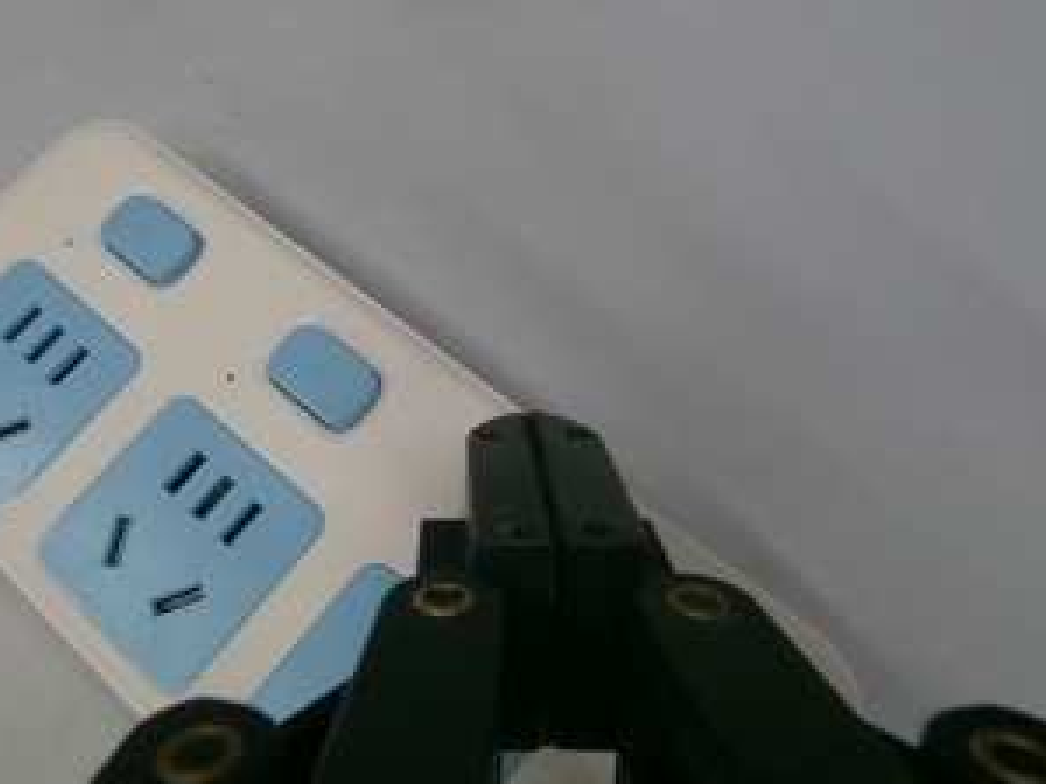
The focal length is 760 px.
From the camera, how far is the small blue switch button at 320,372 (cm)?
12 centimeters
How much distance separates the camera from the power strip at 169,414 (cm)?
12 centimeters
